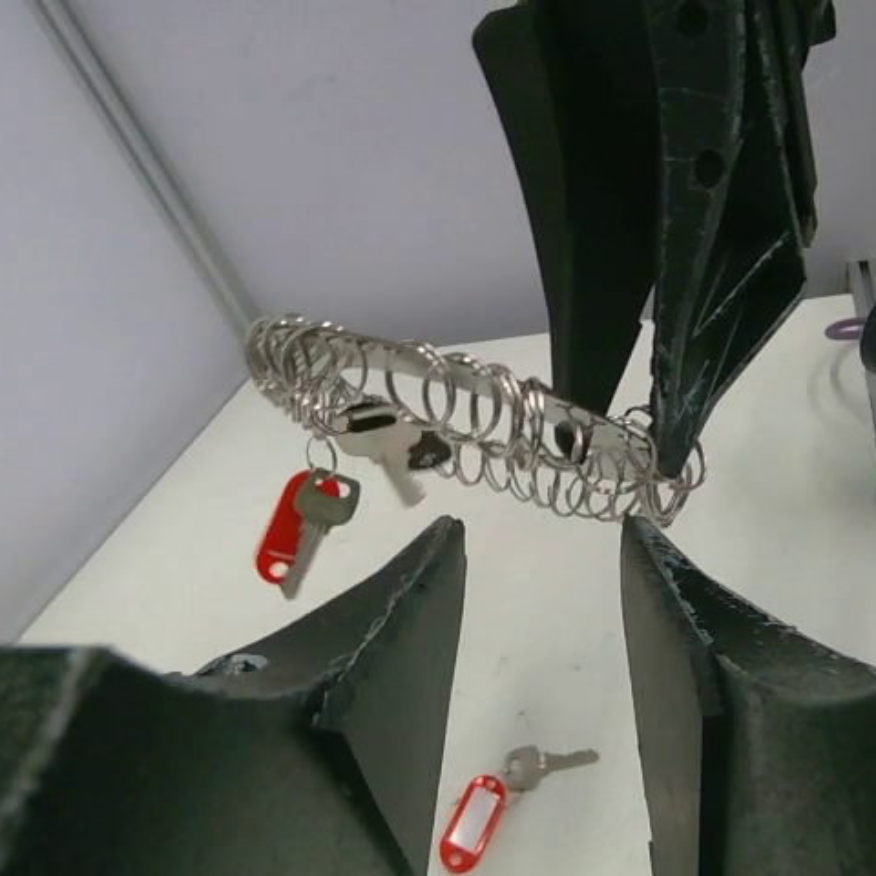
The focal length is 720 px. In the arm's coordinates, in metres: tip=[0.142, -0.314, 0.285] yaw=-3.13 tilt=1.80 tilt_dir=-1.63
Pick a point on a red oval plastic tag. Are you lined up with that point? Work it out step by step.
Red oval plastic tag: at (475, 823)
Going straight down, the gripper lands: below the picture
Offset right in the picture ≈ -0.118 m
Offset up in the picture ≈ 0.074 m
Picture right, in the arm's axes = (cos(yaw), sin(yaw)) = (cos(-3.13), sin(-3.13)) = (-1.000, -0.012)
Picture up, in the arm's axes = (-sin(yaw), cos(yaw)) = (0.012, -1.000)
Move = offset right × picture right + offset up × picture up = -0.118 × (-1.000, -0.012) + 0.074 × (0.012, -1.000) = (0.119, -0.073) m
Goal = tip + move = (0.142, -0.314) + (0.119, -0.073) = (0.261, -0.387) m
Length of the move = √(0.119² + (-0.073)²) = 0.140 m
Lined up (within 0.02 m)? 0.140 ≥ 0.02, so no
